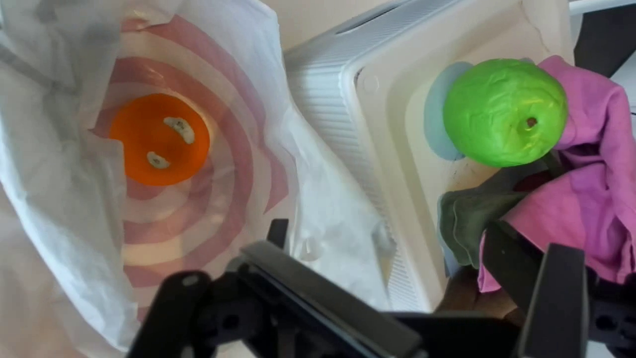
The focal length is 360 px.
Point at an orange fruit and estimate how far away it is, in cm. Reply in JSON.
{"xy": [160, 128], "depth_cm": 31.6}
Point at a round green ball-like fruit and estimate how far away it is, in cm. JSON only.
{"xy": [507, 100], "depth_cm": 25.3}
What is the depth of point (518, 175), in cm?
36.8
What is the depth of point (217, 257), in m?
0.379
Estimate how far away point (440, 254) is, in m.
0.333
